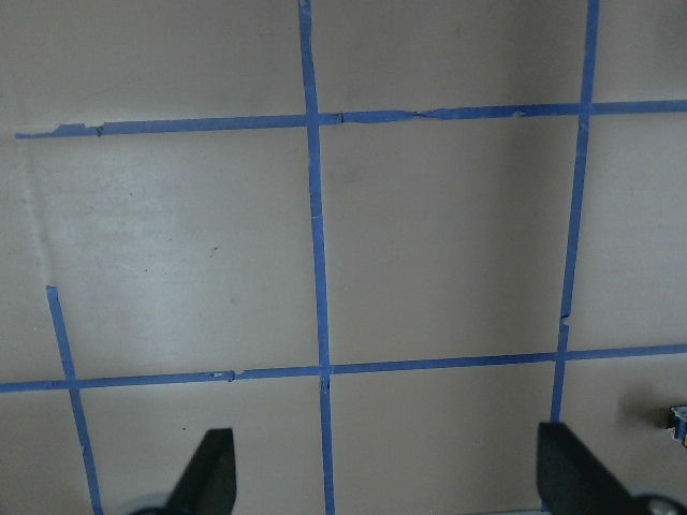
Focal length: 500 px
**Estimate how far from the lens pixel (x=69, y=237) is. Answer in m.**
About 0.446 m

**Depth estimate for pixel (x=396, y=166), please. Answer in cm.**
About 44.2 cm

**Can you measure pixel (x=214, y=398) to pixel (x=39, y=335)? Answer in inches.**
About 6.9 in

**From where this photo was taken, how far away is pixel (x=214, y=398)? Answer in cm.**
About 49.8 cm

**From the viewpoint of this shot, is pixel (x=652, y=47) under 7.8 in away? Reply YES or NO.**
NO

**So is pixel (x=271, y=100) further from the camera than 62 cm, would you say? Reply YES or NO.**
NO

